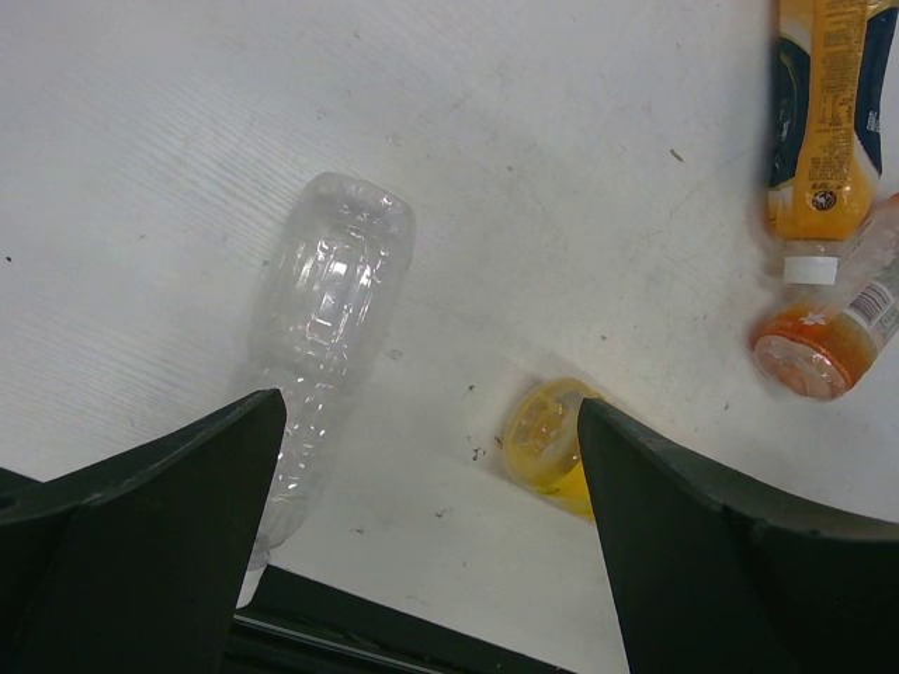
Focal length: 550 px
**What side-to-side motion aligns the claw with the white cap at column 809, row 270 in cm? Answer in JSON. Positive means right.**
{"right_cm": 24.4}

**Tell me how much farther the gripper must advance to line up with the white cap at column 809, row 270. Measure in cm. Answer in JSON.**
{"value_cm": 19.0}

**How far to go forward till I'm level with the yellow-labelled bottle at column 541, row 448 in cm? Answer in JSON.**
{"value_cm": 7.4}

